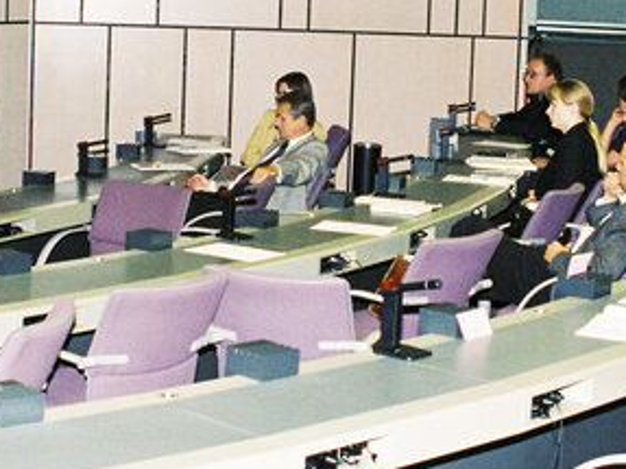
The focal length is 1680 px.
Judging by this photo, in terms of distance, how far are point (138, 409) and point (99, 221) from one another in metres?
3.74

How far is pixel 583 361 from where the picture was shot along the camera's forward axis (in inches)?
178

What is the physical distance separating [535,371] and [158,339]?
116 cm

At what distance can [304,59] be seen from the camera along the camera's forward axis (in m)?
12.4

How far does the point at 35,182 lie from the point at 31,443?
4.70 meters

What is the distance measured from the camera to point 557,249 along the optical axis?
6.87 metres

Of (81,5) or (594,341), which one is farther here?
(81,5)

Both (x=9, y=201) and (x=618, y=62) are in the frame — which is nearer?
(x=9, y=201)

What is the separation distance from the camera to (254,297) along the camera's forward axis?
202 inches

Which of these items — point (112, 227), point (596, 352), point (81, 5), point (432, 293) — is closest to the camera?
point (596, 352)

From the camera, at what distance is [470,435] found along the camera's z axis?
4.03 m

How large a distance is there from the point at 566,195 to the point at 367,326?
193cm

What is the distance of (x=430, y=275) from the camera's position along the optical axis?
19.4ft

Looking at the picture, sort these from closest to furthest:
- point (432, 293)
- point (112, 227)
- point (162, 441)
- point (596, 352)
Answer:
point (162, 441) → point (596, 352) → point (432, 293) → point (112, 227)

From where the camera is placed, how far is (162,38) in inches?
480

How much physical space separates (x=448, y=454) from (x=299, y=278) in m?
1.05

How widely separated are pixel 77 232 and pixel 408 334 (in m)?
2.75

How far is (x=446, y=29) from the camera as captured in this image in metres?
12.7

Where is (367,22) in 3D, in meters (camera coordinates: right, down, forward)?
(0.41, -1.59, 12.54)

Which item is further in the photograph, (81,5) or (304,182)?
(81,5)

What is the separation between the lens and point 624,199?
649 centimetres

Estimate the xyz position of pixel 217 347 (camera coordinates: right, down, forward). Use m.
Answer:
(-0.33, 0.39, 5.72)

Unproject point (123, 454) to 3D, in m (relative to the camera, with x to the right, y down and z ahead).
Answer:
(-0.39, 0.45, 3.46)
